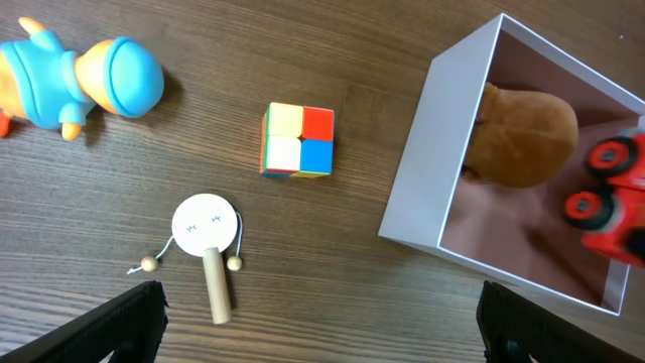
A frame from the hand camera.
Range to the multicoloured puzzle cube seen at (299, 139)?
=> 24.5 cm.
More than 59 cm between the camera and the wooden handle seen at (217, 286)?
=> Nope.
Tell me how far it is between the spot at (321, 296) and the wooden handle seen at (217, 286).
=> 9.3 cm.
Is the brown plush toy seen at (524, 136) less than 16 cm from the camera?
=> Nope.
